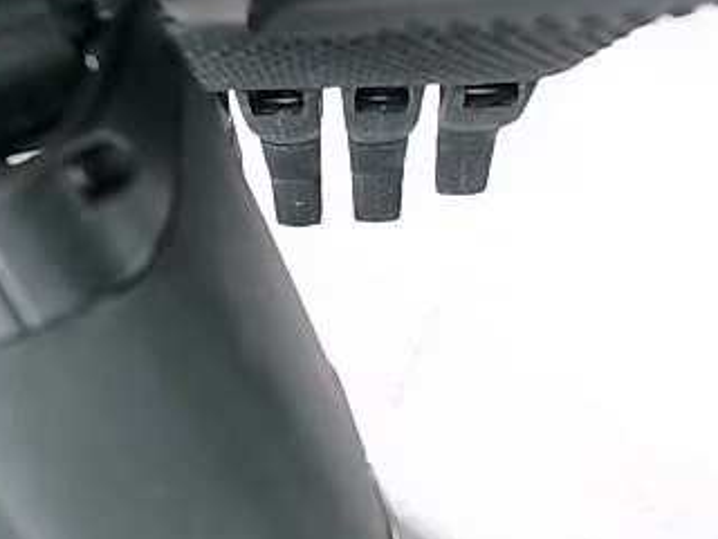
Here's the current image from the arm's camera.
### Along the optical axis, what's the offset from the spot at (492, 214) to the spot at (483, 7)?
-55.8 centimetres

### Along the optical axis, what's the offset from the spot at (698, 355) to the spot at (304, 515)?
-47.9 centimetres

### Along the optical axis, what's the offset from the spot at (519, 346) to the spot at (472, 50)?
-52.9 centimetres

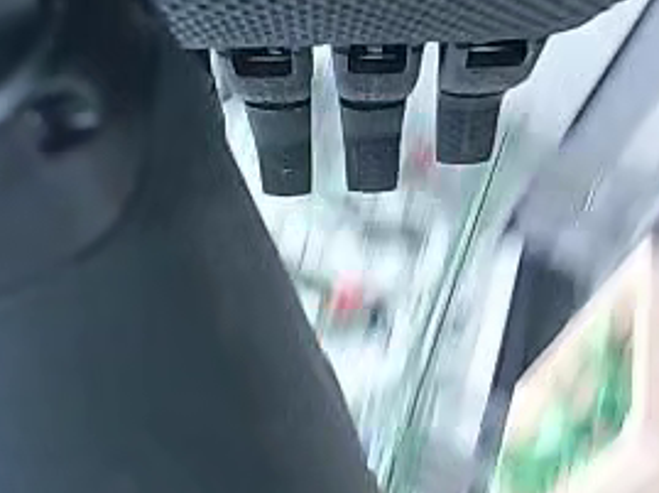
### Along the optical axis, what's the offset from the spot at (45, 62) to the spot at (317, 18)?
4.0 centimetres

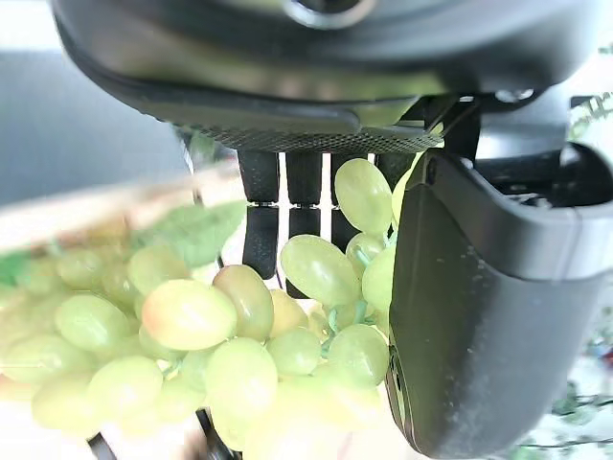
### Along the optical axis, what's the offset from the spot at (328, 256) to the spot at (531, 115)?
-5.1 centimetres

